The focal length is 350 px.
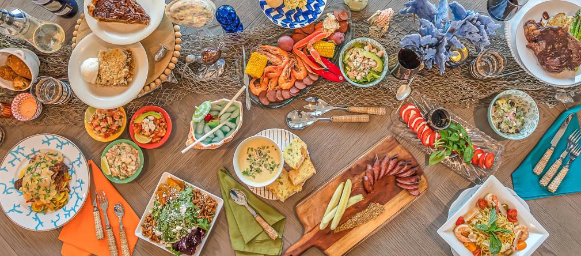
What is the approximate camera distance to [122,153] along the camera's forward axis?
2.19 m

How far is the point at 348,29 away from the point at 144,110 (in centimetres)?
134

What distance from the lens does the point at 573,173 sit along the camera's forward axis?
6.81 feet

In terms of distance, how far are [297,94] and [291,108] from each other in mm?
108

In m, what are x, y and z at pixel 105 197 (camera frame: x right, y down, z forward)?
(-1.12, 0.42, 2.23)

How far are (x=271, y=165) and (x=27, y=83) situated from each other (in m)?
1.57

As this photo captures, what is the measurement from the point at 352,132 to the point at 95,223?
64.5 inches

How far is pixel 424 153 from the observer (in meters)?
2.16

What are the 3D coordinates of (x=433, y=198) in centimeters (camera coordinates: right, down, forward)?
(88, 44, 214)

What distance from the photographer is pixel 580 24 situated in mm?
1984

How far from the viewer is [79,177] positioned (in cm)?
223

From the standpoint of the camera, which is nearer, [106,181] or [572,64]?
[572,64]

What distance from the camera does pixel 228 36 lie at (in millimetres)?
2246

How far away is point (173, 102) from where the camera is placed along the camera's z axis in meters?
2.27

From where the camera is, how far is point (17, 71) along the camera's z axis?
2.22 metres

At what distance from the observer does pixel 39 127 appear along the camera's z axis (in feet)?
7.67

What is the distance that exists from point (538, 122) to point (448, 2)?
3.07ft

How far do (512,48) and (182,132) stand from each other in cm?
205

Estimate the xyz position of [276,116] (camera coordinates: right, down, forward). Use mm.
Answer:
(-83, -71, 2215)
